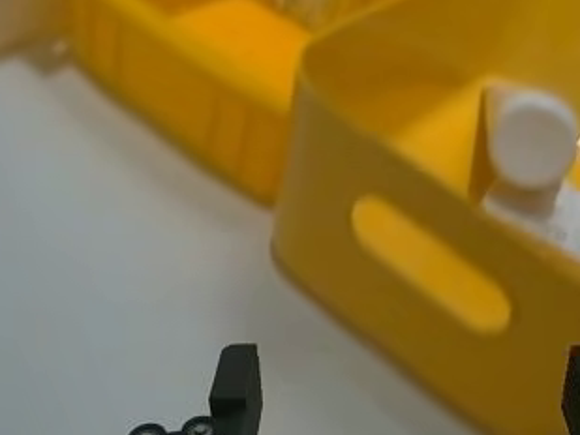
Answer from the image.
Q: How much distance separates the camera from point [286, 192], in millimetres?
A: About 352 mm.
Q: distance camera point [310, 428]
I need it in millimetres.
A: About 332 mm.
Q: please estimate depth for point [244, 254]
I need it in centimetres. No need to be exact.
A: About 39 cm.
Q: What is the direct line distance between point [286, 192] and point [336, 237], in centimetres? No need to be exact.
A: About 3 cm.
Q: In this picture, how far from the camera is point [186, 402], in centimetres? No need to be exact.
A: About 33 cm.
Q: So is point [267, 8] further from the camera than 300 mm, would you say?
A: Yes.
